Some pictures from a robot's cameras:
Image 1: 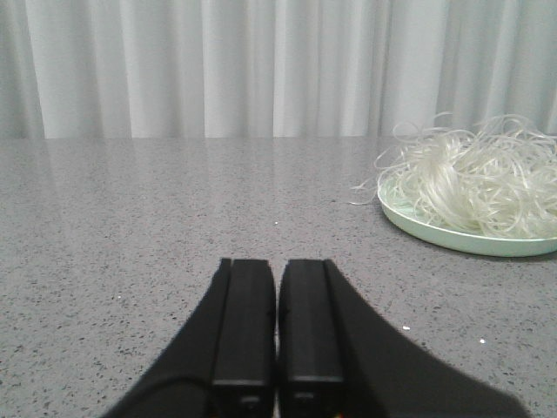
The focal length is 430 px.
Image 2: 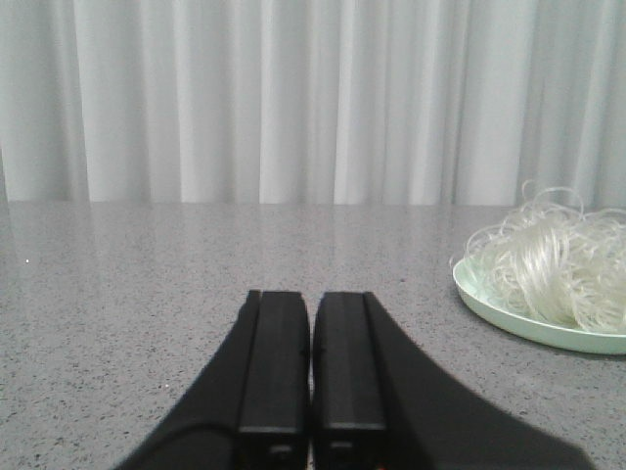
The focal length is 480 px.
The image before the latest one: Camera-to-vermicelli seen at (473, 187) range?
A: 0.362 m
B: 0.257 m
A: 0.362 m
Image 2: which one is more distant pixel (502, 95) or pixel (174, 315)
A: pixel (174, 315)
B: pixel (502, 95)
B: pixel (502, 95)
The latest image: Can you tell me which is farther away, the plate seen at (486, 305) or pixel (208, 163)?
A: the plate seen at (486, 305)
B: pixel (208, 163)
B: pixel (208, 163)
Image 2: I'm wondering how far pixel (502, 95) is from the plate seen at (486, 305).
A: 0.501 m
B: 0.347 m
A: 0.501 m
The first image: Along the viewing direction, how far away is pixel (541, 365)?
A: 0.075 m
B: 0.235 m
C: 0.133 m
B: 0.235 m
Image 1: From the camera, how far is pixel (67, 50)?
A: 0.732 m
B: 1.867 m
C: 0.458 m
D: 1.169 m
A: 0.732 m
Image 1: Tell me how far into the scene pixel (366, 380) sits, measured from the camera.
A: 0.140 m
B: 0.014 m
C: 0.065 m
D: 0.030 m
C: 0.065 m
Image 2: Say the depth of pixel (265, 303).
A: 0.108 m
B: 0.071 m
A: 0.108 m
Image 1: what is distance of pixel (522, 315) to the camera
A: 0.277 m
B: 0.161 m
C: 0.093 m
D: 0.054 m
A: 0.277 m
